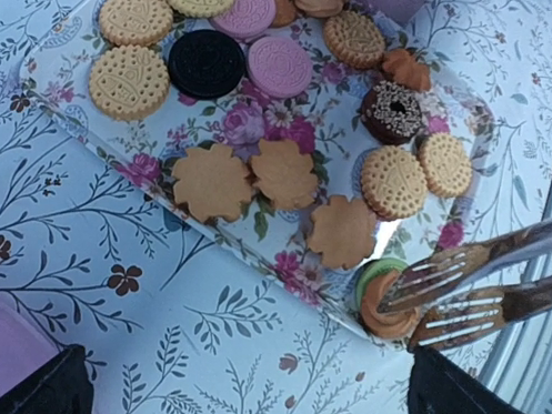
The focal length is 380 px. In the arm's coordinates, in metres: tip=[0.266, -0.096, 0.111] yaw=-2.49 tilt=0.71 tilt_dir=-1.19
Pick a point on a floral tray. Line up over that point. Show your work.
Floral tray: at (321, 119)
Going straight down, the gripper lands at: (204, 322)
Gap right in the picture: about 0.073 m
Gap up in the picture: about 0.123 m
Picture right, in the arm's axes = (cos(yaw), sin(yaw)) = (cos(-2.49), sin(-2.49)) = (-0.795, -0.606)
Picture up, in the arm's axes = (-sin(yaw), cos(yaw)) = (0.606, -0.795)
Move = gap right * picture right + gap up * picture up = 0.073 * (-0.795, -0.606) + 0.123 * (0.606, -0.795) = (0.017, -0.142) m
Target = tip + move = (0.266, -0.096) + (0.017, -0.142) = (0.283, -0.238) m
Distance to move = sqrt(0.017^2 + (-0.142)^2) = 0.143 m
Already lined up (within 0.02 m)? 0.143 >= 0.02, so no
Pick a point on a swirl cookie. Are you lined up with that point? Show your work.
Swirl cookie: at (129, 81)
Going straight down, the gripper lands at: (204, 322)
Gap right in the picture: about -0.049 m
Gap up in the picture: about 0.133 m
Picture right, in the arm's axes = (cos(yaw), sin(yaw)) = (cos(-2.49), sin(-2.49)) = (-0.795, -0.606)
Picture up, in the arm's axes = (-sin(yaw), cos(yaw)) = (0.606, -0.795)
Move = gap right * picture right + gap up * picture up = -0.049 * (-0.795, -0.606) + 0.133 * (0.606, -0.795) = (0.120, -0.076) m
Target = tip + move = (0.266, -0.096) + (0.120, -0.076) = (0.386, -0.172) m
Distance to move = sqrt(0.120^2 + (-0.076)^2) = 0.142 m
Lined up (within 0.02 m)? 0.142 >= 0.02, so no
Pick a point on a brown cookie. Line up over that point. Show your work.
Brown cookie: at (343, 222)
Going straight down, the gripper lands at: (204, 322)
Gap right in the picture: about 0.077 m
Gap up in the picture: about 0.055 m
Picture right, in the arm's axes = (cos(yaw), sin(yaw)) = (cos(-2.49), sin(-2.49)) = (-0.795, -0.606)
Picture up, in the arm's axes = (-sin(yaw), cos(yaw)) = (0.606, -0.795)
Move = gap right * picture right + gap up * picture up = 0.077 * (-0.795, -0.606) + 0.055 * (0.606, -0.795) = (-0.028, -0.090) m
Target = tip + move = (0.266, -0.096) + (-0.028, -0.090) = (0.238, -0.186) m
Distance to move = sqrt((-0.028)^2 + (-0.090)^2) = 0.094 m
Already lined up (within 0.02 m)? 0.094 >= 0.02, so no
